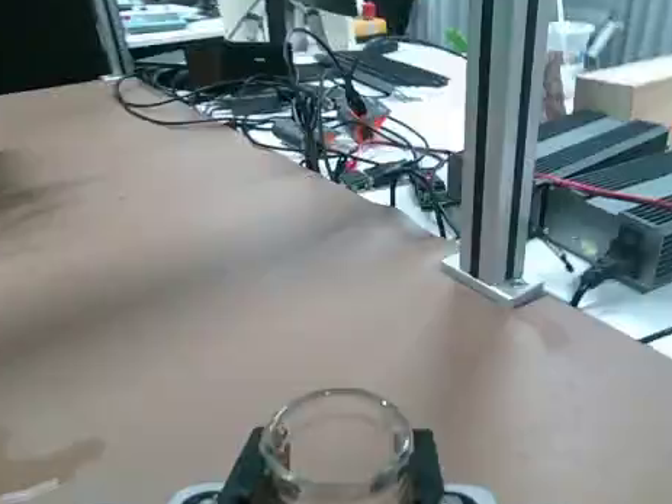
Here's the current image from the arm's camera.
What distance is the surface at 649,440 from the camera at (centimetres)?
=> around 30.0cm
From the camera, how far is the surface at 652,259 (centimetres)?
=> around 41.6cm
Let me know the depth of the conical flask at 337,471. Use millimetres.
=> around 151mm
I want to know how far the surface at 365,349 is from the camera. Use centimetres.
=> around 39.5cm
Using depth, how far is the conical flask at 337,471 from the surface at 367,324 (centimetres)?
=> around 26.9cm
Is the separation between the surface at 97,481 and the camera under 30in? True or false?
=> true
